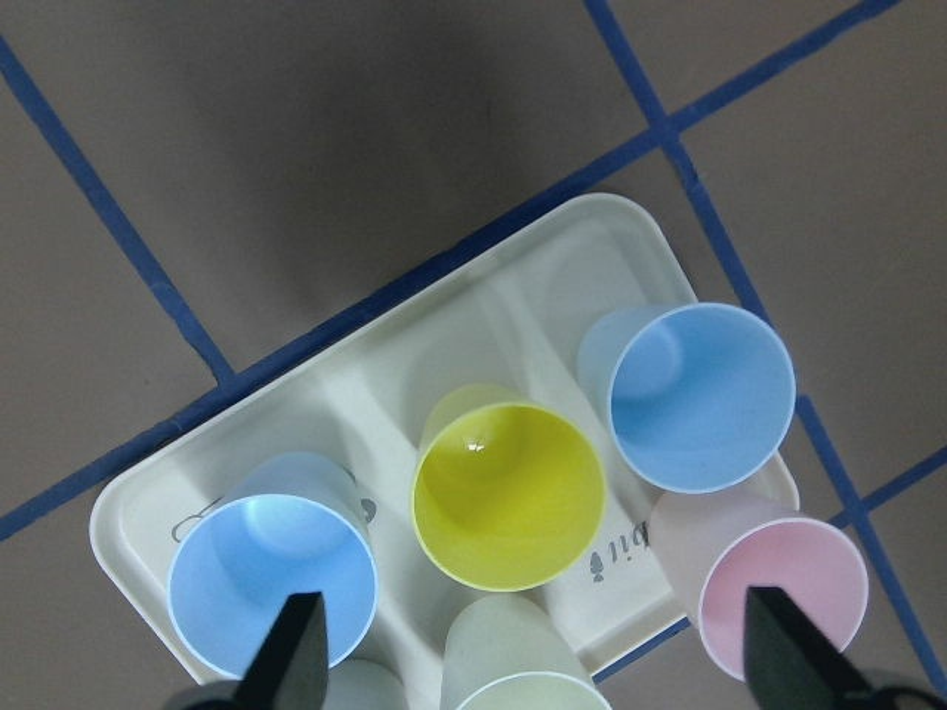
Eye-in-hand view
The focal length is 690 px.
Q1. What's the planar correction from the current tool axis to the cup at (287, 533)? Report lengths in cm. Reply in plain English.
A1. The alignment correction needed for the cup at (287, 533) in gripper coordinates is 10.5 centimeters to the left and 4.6 centimeters down.

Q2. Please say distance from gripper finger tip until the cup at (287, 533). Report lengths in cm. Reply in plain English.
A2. From the end effector fingertips to the cup at (287, 533) it is 20.0 centimeters.

